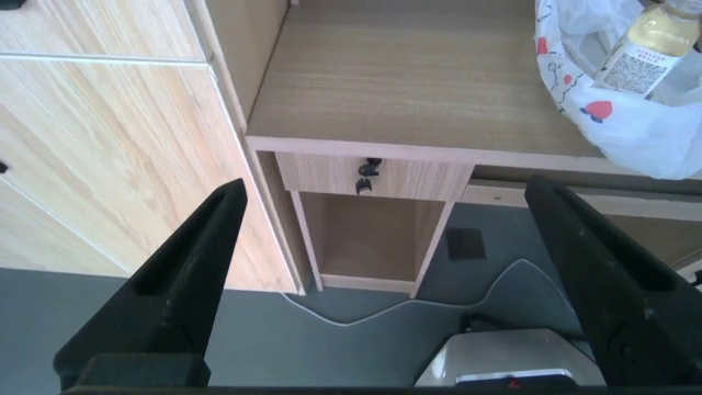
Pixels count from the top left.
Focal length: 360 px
Operator: If I drew a straight line from pixel (271, 64) to the bag at (615, 104), how long would it be? No need to be exact. Reply in plain English.
Robot: The distance is about 46 centimeters.
Operator: Pixel (567, 333) is how far from the camera? No need to be exact. Reply in plain English.
Robot: Maybe 105 centimeters.
Operator: What's the camera depth reading for the bag at (615, 104)? No need to be exact. Reply in plain English.
Robot: I'd say 40 centimeters.
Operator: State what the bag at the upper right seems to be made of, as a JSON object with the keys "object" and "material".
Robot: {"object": "bag", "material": "plastic"}
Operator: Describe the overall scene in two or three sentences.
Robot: The camera looks down past two black gripper fingers at light wood-grain furniture standing on a grey floor. A desk-like surface with a small drawer and an open compartment below it is in the middle, next to pale cabinet doors on the left. A white plastic bag with a bottle in it is at the upper right, and a pale cable runs across the floor.
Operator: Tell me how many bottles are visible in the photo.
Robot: There is one bottle visible.
